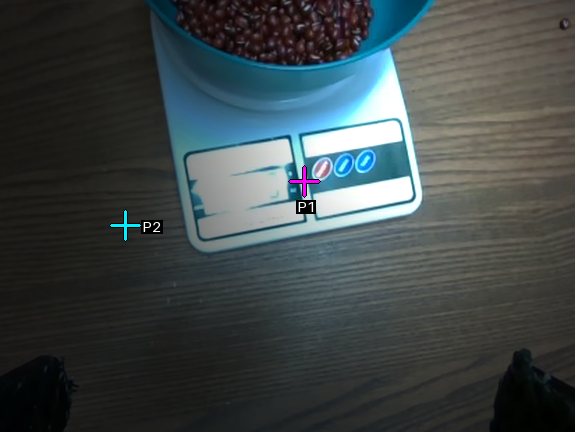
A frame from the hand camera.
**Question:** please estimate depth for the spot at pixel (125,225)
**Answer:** In this image, the depth of the spot at pixel (125,225) is roughly 11.4 inches.

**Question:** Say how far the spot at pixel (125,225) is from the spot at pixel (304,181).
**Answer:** The 3D distance between the spot at pixel (125,225) and the spot at pixel (304,181) comes to 4.6 inches.

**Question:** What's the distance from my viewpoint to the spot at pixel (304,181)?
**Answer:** The spot at pixel (304,181) has a depth from the camera of 11.3 inches.

